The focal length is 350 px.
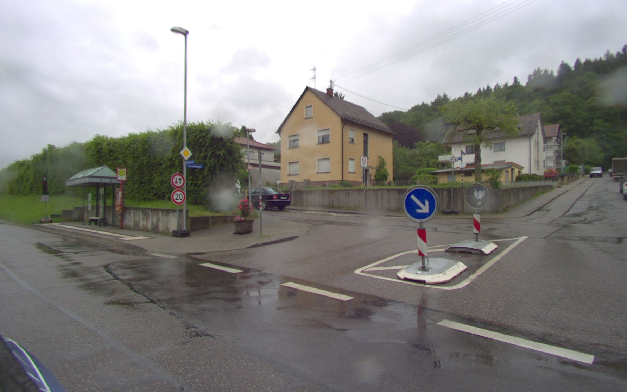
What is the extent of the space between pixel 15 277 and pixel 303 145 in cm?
2940

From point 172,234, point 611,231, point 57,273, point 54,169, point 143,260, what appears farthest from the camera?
point 54,169

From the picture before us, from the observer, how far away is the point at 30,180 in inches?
1517

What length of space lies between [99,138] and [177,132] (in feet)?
39.3

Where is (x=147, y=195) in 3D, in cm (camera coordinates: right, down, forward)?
(-1005, -3, 2132)

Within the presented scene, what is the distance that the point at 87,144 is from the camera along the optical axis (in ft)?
83.7

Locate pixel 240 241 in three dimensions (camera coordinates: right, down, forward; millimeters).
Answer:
(-2469, 1488, 11921)

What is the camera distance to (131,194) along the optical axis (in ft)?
73.6

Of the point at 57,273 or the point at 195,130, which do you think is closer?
the point at 57,273

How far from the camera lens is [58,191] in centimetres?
3223

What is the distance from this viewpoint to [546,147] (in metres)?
70.6

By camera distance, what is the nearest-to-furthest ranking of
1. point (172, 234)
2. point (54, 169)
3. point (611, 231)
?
point (611, 231) < point (172, 234) < point (54, 169)

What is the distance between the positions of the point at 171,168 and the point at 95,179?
11.8ft

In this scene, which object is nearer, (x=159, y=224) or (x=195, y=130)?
(x=159, y=224)

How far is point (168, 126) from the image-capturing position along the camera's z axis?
17594 millimetres

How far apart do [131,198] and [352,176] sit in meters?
19.0

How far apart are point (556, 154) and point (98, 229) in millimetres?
79413

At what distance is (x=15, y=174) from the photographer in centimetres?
4401

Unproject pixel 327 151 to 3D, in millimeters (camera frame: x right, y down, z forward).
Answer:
(1264, -4093, 33118)

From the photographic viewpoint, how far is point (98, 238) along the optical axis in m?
14.0

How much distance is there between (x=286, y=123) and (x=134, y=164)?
1836 cm

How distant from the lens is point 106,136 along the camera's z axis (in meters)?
25.1

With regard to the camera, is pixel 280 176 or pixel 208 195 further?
pixel 280 176
